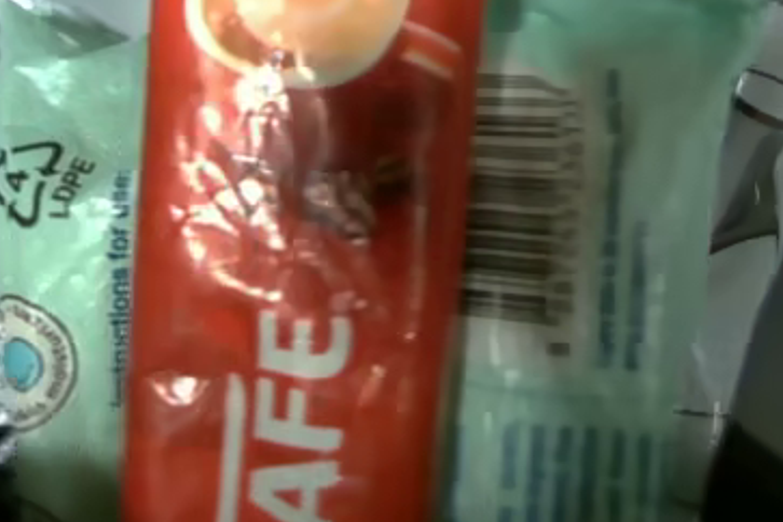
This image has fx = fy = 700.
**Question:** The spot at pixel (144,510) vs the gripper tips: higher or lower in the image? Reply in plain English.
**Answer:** In the image, the spot at pixel (144,510) appears lower than the gripper tips.

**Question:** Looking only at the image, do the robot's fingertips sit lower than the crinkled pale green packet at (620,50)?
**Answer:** Yes.

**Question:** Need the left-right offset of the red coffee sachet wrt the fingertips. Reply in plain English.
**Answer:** Best guess: 5 mm to the left.

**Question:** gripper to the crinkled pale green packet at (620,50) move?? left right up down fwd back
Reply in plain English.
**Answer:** 21 mm to the right, 55 mm up and 10 mm back in the gripper frame.

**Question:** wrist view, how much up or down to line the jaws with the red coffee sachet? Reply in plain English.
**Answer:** I'd say 61 mm up.

